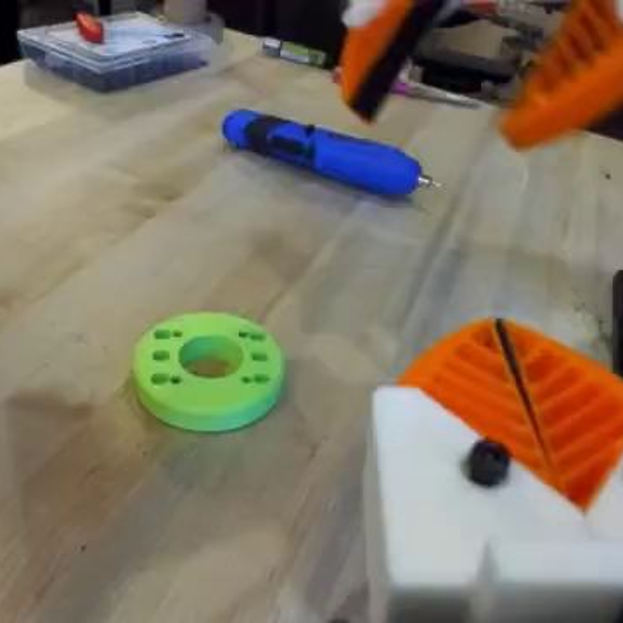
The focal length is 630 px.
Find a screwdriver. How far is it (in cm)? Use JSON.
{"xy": [362, 163], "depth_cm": 60.3}
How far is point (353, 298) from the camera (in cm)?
48.1
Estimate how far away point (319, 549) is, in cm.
31.0
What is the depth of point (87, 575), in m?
0.280
